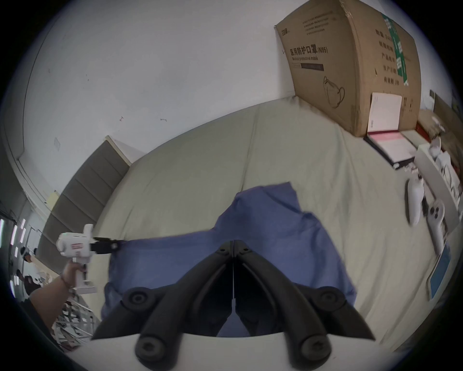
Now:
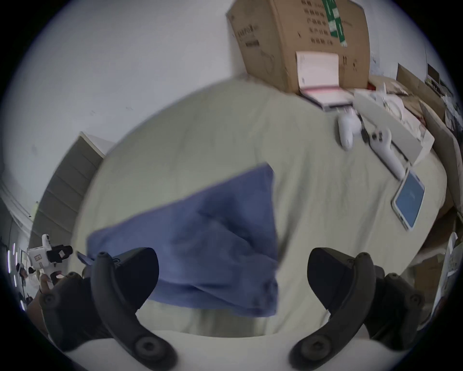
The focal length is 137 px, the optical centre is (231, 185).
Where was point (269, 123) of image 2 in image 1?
[350, 183]
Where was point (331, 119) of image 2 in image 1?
[402, 184]
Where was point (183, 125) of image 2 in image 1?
[236, 157]
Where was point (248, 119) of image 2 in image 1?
[326, 172]
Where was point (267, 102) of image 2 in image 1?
[339, 147]
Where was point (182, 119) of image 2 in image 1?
[232, 147]
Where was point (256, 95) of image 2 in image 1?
[322, 132]
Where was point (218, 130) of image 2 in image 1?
[290, 181]
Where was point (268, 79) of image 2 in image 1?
[329, 111]
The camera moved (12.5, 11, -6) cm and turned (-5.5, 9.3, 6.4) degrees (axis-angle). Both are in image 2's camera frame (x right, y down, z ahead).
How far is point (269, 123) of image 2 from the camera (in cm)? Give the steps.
Same point in image 1: (350, 183)
Lens distortion: too large to triangulate
Depth by eye ≈ 33.2 cm
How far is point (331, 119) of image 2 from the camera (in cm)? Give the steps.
Same point in image 1: (402, 184)
Lens distortion: too large to triangulate
Depth by eye ≈ 28.0 cm
